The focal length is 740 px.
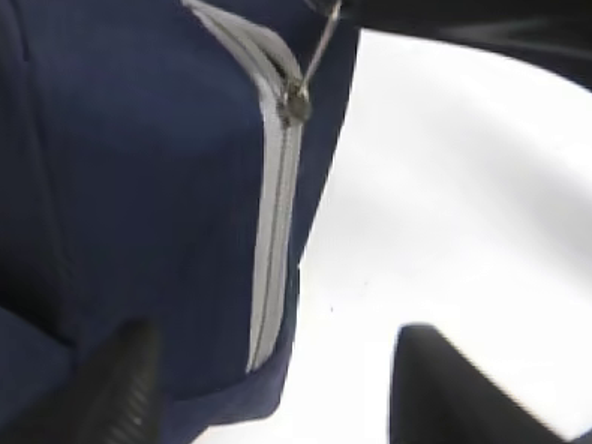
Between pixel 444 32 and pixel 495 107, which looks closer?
pixel 444 32

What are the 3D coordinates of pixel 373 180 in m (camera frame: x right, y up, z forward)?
(0.052, 0.028, 0.498)

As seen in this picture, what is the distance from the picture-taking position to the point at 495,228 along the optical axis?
51.6cm

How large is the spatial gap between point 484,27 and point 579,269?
16.19 inches

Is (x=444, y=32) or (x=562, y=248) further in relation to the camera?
(x=562, y=248)

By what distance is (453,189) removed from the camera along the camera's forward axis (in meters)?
0.52

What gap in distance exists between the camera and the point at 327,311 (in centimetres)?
42.6

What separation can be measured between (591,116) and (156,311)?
0.55 metres

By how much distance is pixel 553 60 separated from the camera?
0.16 m

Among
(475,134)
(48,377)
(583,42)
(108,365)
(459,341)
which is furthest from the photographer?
(475,134)

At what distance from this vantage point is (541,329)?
48.1 centimetres

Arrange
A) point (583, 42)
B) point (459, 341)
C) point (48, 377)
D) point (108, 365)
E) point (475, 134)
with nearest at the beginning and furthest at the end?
point (108, 365), point (583, 42), point (48, 377), point (459, 341), point (475, 134)

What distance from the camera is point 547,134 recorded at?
1.958 ft

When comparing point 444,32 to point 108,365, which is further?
point 444,32

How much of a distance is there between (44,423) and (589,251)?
1.688 feet

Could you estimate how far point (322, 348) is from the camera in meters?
0.41

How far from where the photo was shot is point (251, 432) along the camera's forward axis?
14.59 inches

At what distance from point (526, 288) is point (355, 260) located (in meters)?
0.12

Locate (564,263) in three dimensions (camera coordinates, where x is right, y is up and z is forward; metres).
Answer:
(0.186, -0.028, 0.522)

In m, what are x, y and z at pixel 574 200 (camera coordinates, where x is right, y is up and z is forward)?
(0.209, 0.017, 0.564)

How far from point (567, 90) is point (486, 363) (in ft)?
0.98

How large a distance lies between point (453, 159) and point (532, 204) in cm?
6.6

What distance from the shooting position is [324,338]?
1.365ft
